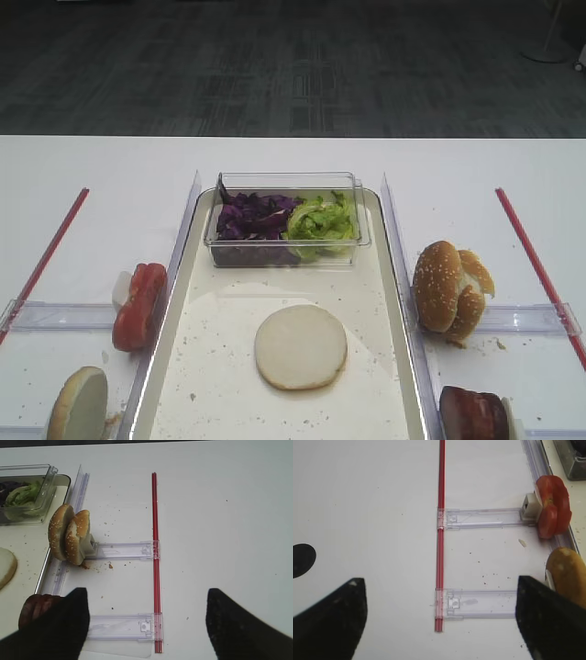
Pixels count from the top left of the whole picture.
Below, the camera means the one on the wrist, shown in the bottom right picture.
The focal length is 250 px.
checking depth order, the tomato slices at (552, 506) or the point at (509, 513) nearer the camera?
The tomato slices at (552, 506) is nearer the lens.
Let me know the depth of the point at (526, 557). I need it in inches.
Estimated at 14 in.
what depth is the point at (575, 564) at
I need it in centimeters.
25 cm or so.
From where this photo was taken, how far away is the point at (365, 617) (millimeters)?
Close to 124 mm.
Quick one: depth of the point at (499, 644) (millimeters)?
Close to 309 mm.
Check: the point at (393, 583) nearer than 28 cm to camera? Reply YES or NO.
NO.
